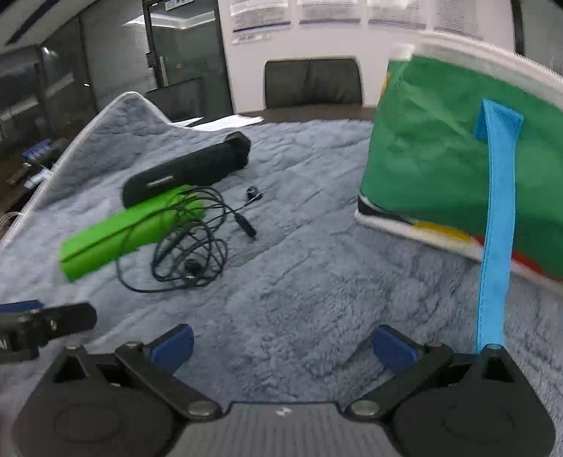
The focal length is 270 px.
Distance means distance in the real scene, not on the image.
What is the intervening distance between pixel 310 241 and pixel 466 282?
118mm

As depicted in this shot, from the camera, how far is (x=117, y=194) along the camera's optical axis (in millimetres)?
350

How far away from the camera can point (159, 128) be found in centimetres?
57.1

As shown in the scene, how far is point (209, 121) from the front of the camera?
91.0cm

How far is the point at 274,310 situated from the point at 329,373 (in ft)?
0.165

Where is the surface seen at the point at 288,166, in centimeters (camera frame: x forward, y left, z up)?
(35.1, -0.9, 8.0)

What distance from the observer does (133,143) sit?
1.657 ft

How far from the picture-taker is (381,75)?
7.729ft

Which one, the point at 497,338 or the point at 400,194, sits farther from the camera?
the point at 400,194

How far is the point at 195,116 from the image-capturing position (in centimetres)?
159.8

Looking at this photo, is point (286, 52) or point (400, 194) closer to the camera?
point (400, 194)

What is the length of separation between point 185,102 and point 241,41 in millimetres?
1564

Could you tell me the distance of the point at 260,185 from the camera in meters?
0.308

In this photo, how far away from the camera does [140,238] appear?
0.761 feet

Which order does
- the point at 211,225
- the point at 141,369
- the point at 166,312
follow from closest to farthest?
the point at 141,369 → the point at 166,312 → the point at 211,225

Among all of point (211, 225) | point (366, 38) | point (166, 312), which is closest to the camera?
point (166, 312)

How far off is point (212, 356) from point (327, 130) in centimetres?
44.9

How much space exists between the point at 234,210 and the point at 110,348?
0.168 meters

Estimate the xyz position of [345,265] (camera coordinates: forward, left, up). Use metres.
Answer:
(0.181, -0.043, -0.024)

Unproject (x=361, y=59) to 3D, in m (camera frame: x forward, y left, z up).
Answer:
(2.330, -0.791, 1.719)

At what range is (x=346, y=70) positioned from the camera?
114.0 centimetres

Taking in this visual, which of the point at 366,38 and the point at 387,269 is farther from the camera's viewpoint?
the point at 366,38
